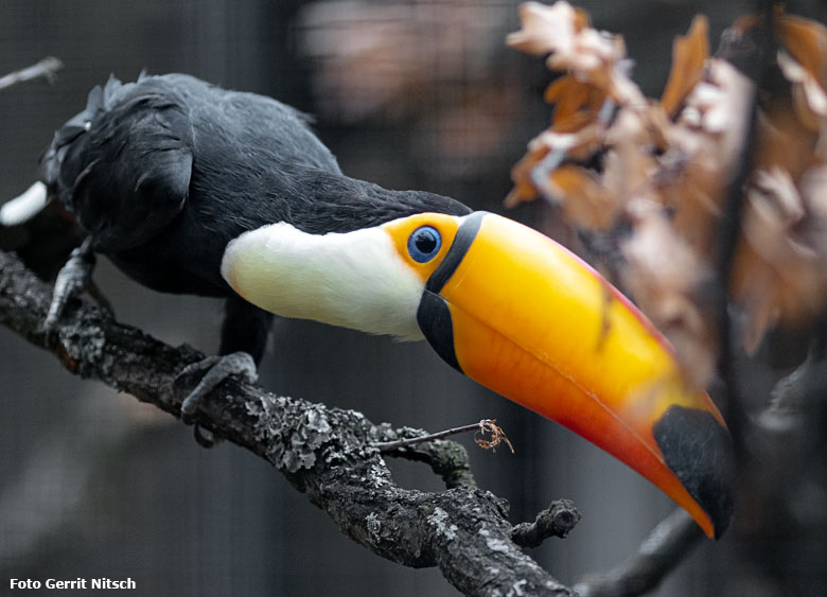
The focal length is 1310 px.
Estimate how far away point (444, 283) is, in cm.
66.5
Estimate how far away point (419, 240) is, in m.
0.667
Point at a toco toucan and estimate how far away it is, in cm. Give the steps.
Position in the image: (375, 270)
Edges: (63, 127), (725, 435)
Size in the image = sqrt((725 - 63)^2 + (435 - 127)^2) = 730 px
Actual size: about 38.0 cm
Distance = focal length * actual size / size in the image = 1310 * 38.0 / 730 = 68.2 cm
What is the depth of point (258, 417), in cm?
72.6
